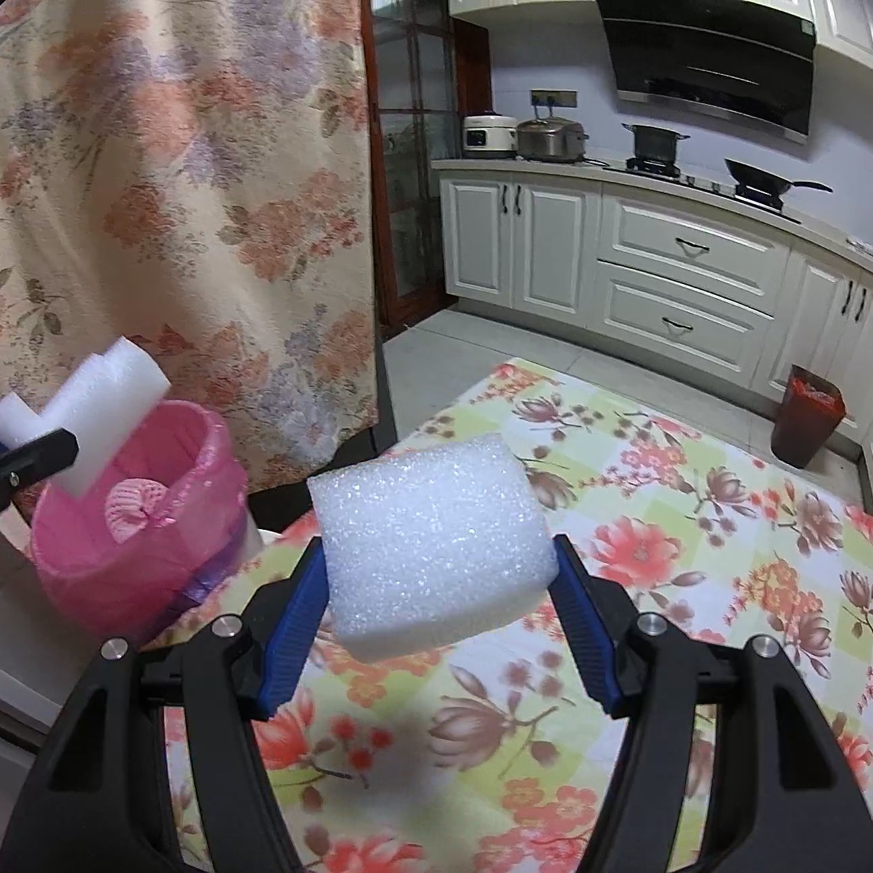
Prompt: One statement says the pink bag near [130, 589] is right of the image centre; another says it is left. Which should be accepted, the first or the second?
Response: the second

Prompt: To look directly at the pink bag near [130, 589], should a person sharing the camera's viewpoint turn right or left?
Response: left

